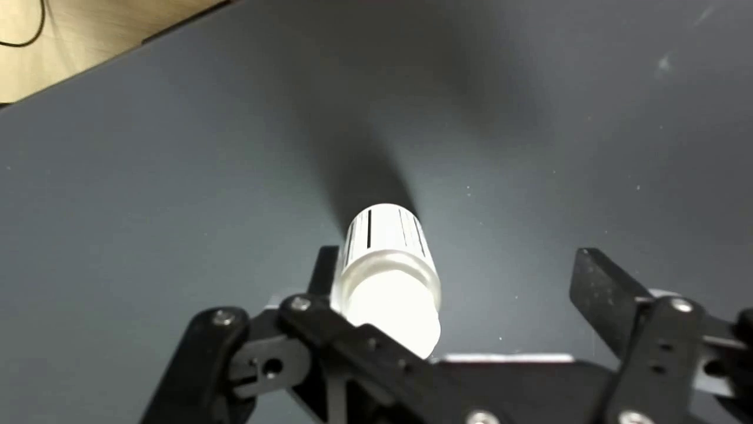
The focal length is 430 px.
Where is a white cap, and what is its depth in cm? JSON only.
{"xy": [390, 301], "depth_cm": 18.9}
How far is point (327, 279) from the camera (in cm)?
12.9
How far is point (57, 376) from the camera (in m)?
0.316
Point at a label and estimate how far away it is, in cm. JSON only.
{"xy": [385, 228], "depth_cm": 23.7}
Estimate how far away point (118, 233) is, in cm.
28.0
